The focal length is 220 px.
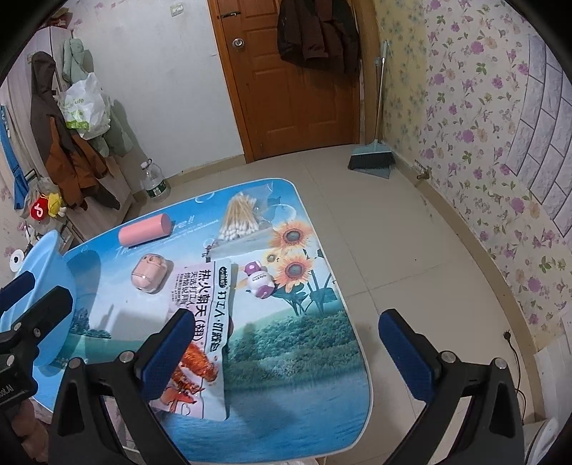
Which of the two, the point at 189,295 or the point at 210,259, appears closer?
the point at 189,295

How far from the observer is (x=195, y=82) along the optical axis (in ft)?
3.307

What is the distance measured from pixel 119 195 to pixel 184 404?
65.63 inches

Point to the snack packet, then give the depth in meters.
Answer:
(200, 322), 0.179 meters

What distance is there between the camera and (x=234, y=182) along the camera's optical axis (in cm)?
139.4

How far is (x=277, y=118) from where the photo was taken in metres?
1.317

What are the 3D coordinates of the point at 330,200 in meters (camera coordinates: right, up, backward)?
(0.233, 0.241, -1.135)

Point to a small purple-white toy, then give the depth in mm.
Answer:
[259,281], 191 mm

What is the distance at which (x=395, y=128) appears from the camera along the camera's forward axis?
1.134 meters

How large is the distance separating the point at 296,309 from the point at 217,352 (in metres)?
0.078

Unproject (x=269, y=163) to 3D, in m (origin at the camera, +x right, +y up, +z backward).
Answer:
(-0.127, 0.585, -1.488)

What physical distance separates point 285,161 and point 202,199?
4.173 feet

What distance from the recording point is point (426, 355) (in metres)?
0.062

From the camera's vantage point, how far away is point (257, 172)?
1.426m

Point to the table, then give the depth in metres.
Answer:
[310, 352], 0.158 metres

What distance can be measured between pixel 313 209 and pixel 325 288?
0.947m

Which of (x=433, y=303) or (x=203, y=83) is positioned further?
(x=203, y=83)

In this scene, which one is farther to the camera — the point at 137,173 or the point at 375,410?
the point at 137,173

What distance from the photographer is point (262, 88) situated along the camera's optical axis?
1.139m

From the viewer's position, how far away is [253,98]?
1.180 m
